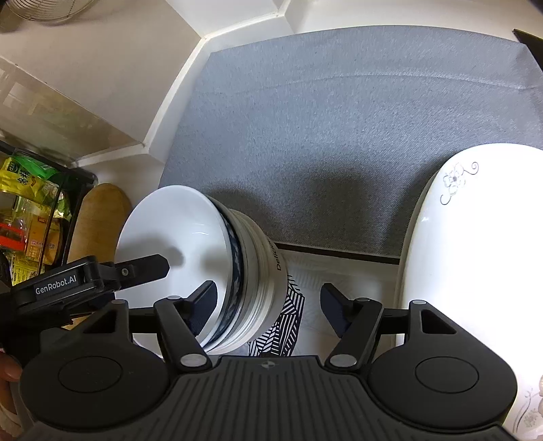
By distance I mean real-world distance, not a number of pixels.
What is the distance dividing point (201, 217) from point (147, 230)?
0.153ft

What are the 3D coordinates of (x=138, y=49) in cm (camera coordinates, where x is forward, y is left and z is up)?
(23.4, 17.6, 23.5)

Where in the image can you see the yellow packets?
[24, 176]

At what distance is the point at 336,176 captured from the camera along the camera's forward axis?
229 millimetres

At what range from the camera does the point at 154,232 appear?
0.564ft

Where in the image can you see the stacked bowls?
(268,258)

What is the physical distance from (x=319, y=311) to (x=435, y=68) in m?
0.293

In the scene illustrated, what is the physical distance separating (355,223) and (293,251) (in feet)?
0.196

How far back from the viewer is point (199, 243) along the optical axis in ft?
0.576

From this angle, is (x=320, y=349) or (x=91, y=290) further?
(x=320, y=349)

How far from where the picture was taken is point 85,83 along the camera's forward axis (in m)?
0.190

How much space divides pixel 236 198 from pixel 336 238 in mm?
115

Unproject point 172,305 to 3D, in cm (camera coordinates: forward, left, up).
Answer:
(8.9, 3.8, -2.9)

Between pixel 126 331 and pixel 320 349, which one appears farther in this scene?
pixel 320 349

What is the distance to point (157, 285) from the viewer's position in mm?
176

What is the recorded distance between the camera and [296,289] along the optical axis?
21.4 cm

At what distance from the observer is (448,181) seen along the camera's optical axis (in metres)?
0.152

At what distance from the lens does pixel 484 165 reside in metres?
0.141

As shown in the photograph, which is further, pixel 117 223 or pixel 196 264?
pixel 117 223
